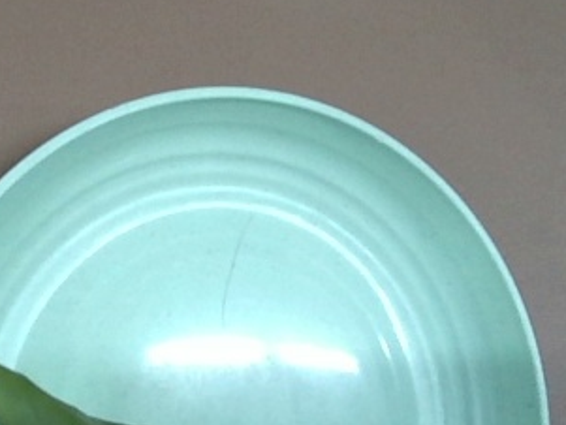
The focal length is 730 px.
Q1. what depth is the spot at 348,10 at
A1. About 26.9 centimeters.

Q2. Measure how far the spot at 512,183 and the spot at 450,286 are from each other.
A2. About 6.4 centimeters.

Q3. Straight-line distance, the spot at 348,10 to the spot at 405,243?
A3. About 8.7 centimeters.

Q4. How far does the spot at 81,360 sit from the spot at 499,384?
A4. About 13.5 centimeters.

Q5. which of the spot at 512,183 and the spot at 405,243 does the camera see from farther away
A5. The spot at 512,183.

